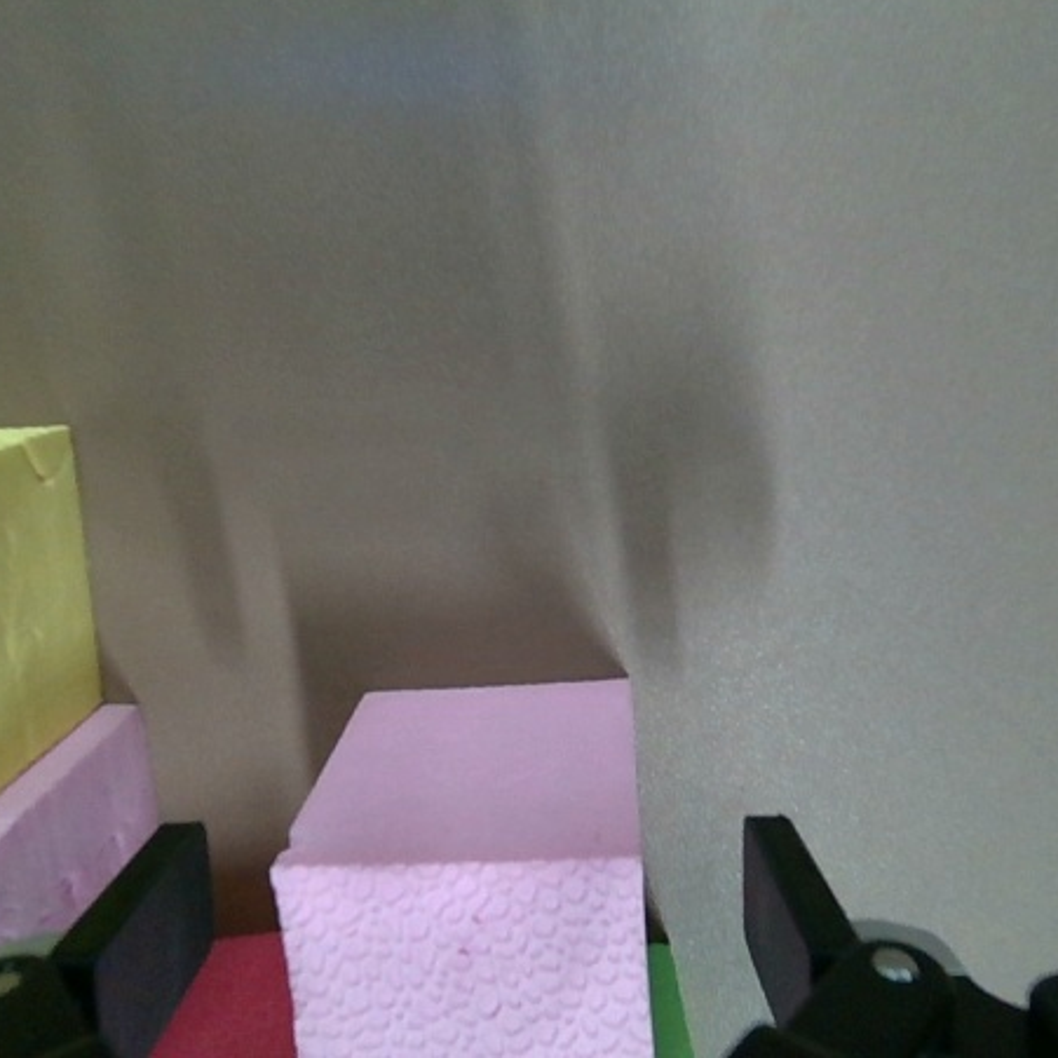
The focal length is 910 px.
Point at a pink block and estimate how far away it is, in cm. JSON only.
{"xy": [456, 880], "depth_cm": 13.7}
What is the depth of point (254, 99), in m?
0.179
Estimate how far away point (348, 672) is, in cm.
20.4
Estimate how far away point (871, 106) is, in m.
0.174
